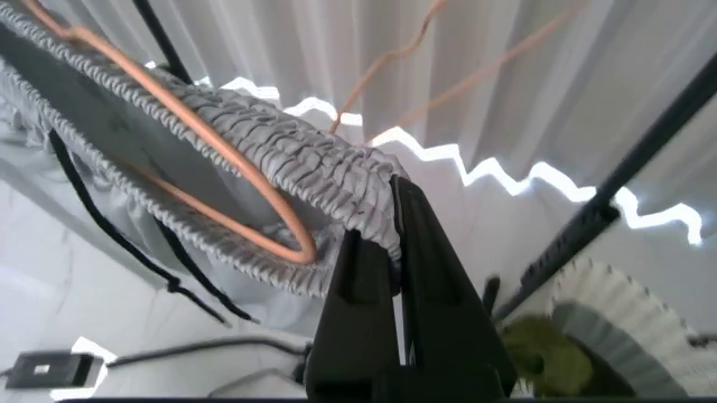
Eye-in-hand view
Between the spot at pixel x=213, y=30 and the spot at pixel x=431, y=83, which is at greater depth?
the spot at pixel x=213, y=30
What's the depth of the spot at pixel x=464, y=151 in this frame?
1.358 meters
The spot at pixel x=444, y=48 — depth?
1.071 meters
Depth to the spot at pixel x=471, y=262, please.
1.199 meters
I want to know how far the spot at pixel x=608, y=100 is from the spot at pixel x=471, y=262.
0.614 meters
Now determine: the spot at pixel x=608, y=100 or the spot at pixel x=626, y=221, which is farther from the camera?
the spot at pixel x=626, y=221
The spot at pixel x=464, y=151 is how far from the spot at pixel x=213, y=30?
1.144 meters
